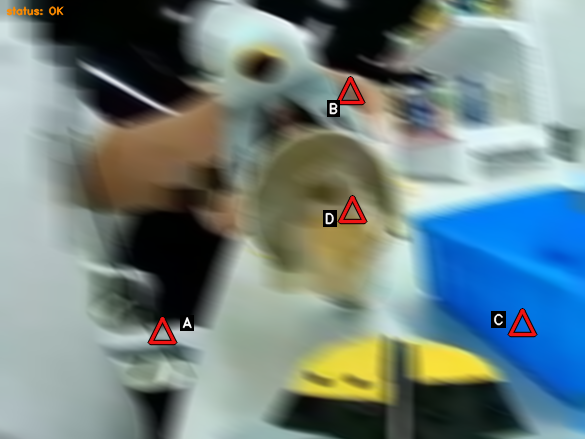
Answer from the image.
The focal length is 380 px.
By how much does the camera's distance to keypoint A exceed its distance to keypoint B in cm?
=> 22.6 centimetres
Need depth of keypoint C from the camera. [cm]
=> 16.7 centimetres
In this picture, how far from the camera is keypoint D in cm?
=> 15.4 centimetres
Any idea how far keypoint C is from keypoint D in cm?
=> 11.1 centimetres
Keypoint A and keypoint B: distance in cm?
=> 42.3 centimetres
